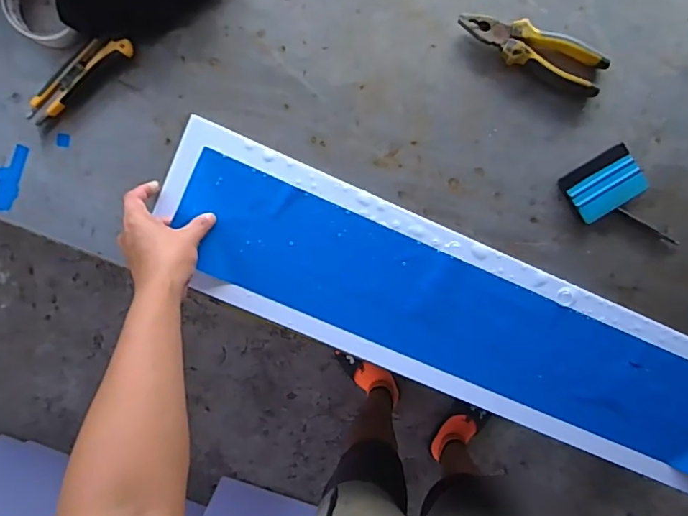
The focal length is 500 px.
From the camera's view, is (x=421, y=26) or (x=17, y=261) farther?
(x=17, y=261)

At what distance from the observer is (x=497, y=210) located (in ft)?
2.09

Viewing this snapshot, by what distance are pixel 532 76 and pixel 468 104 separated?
86mm

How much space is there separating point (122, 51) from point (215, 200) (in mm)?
200

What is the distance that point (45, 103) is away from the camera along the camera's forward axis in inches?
26.24

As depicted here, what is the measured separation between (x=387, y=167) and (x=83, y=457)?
44.4 centimetres

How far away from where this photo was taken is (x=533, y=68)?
611mm

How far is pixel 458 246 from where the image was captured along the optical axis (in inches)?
24.93

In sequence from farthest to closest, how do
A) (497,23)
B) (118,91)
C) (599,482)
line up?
(599,482) > (118,91) > (497,23)

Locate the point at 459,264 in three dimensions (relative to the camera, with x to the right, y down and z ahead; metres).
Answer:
(0.153, 0.008, 0.637)

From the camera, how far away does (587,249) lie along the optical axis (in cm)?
62.7

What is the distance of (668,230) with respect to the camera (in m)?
0.61

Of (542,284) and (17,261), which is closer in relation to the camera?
(542,284)

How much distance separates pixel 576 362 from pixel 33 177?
0.73 m

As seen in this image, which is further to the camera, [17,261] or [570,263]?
[17,261]

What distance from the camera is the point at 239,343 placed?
1439 mm

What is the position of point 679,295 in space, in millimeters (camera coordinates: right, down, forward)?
(451, 50, 613)

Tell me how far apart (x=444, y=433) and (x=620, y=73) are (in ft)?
3.37

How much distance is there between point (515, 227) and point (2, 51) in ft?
2.15

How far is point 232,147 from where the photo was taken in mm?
653

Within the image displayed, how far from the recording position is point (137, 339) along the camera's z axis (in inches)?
19.15

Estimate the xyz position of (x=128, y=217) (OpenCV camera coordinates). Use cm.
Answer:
(-23.2, -4.2, 59.3)

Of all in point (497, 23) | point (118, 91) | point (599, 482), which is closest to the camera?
point (497, 23)
